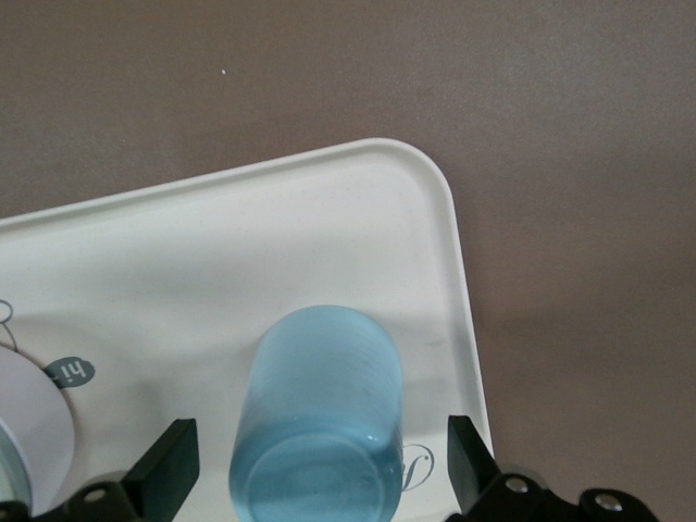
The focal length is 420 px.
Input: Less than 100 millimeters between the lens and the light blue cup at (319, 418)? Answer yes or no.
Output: No.
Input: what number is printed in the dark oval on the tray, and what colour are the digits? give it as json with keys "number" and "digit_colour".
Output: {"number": 14, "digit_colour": "white"}
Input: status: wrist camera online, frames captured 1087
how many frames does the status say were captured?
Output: 1087 frames
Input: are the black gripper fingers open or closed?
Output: open, spread apart
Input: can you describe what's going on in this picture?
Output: a whitish tray with a rounded corner sits on a plain brown surface, with a light blue cup on it. part of a round, pale object shows at the left edge. two black gripper fingers come in from the bottom.
